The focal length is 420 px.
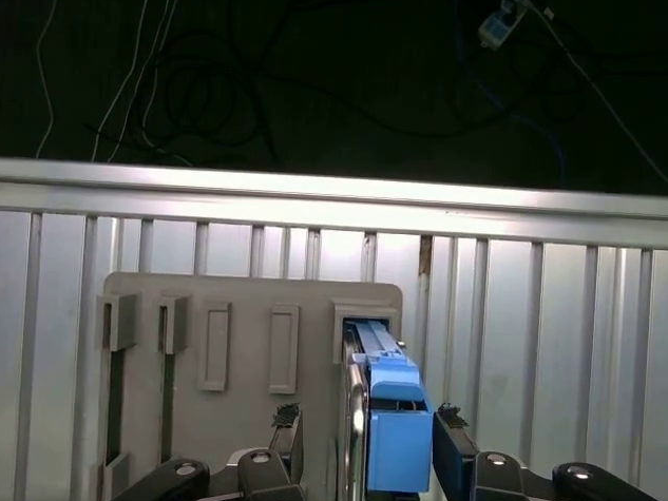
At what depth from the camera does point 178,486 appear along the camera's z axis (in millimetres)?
92

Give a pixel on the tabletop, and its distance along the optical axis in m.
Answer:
[525,314], 0.294 m

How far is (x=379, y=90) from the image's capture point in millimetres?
1109

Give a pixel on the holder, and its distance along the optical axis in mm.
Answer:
(240, 304), 284 mm

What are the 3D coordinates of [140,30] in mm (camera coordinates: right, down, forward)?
(-526, -601, 1133)

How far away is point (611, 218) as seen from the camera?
29.5 cm

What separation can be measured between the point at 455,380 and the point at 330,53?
1.023 metres

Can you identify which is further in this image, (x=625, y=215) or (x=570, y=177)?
(x=570, y=177)

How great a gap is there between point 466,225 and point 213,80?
1022 mm

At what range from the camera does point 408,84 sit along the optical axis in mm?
1108

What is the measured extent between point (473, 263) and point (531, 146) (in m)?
0.969

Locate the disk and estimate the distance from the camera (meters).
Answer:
[398, 441], 0.135 meters

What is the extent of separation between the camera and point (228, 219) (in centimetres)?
29.6

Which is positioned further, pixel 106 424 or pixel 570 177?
pixel 570 177

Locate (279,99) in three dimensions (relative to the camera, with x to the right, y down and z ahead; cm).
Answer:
(-14.6, -40.1, 111.3)

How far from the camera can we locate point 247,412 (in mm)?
284

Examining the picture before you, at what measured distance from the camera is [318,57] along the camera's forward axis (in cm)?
110.8

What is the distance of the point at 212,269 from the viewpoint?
29.3 centimetres

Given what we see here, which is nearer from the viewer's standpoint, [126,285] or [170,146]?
[126,285]

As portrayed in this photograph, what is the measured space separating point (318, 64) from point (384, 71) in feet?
0.580
